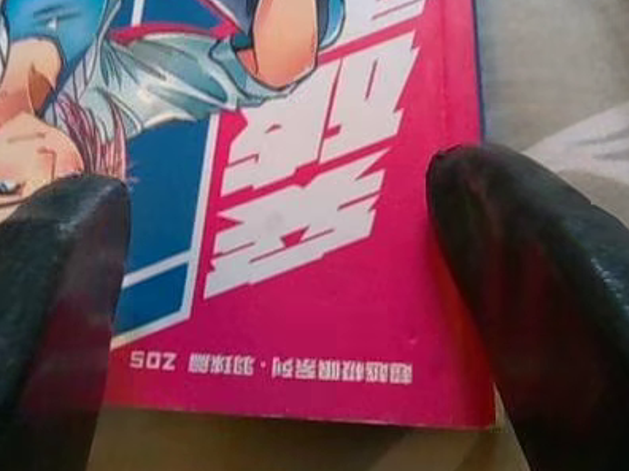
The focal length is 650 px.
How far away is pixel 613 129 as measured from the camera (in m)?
0.11

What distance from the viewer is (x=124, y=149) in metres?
0.12

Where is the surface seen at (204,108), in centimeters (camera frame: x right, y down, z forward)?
(-2.1, -2.4, 11.9)

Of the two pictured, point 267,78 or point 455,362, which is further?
point 267,78

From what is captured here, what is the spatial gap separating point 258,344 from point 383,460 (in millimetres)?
27

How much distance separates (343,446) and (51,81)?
8.9 centimetres

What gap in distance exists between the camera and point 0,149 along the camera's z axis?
12.2cm

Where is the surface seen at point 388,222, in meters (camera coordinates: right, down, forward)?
(0.012, -0.002, 0.107)

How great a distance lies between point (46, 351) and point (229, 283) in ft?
0.16

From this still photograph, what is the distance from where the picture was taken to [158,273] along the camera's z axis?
11.1 cm

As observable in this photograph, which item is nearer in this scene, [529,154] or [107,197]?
[107,197]

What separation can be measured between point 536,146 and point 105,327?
0.253 ft

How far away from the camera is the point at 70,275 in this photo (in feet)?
0.22

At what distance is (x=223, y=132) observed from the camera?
4.59 inches

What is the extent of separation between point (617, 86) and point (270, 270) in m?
0.07

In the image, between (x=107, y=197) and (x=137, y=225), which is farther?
(x=137, y=225)

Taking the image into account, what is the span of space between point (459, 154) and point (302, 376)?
0.04 metres

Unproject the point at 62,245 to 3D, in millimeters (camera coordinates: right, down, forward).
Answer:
(-28, 1, 68)

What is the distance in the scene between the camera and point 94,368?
3.34 inches

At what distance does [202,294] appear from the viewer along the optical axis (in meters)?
0.11

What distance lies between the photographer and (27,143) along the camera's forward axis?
4.79 inches
